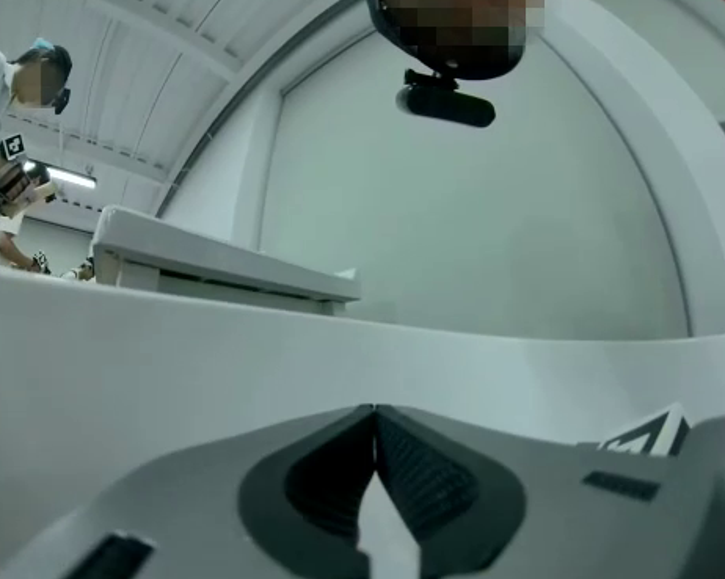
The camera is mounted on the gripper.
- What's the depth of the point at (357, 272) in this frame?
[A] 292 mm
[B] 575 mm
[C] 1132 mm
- B
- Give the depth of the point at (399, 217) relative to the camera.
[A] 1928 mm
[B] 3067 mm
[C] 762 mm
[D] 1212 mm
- C
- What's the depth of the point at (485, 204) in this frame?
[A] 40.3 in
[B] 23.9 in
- B
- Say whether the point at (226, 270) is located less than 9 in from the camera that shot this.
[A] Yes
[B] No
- B
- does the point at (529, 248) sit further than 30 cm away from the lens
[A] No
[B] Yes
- B
